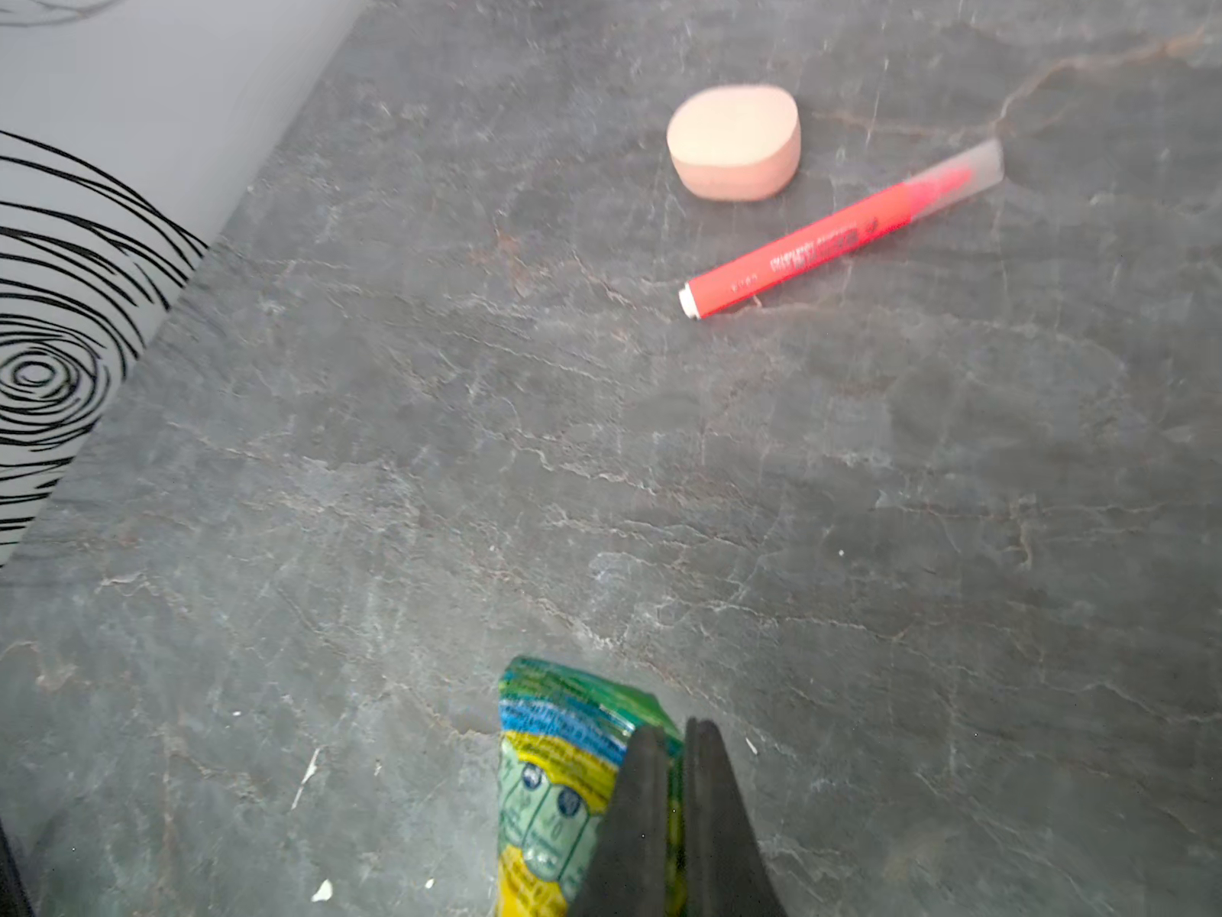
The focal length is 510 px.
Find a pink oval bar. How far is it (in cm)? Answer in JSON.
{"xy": [732, 142], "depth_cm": 22.2}
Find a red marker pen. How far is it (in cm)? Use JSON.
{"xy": [835, 238], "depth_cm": 21.1}
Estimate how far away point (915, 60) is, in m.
0.233
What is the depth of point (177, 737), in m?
0.271
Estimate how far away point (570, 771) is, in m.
0.092
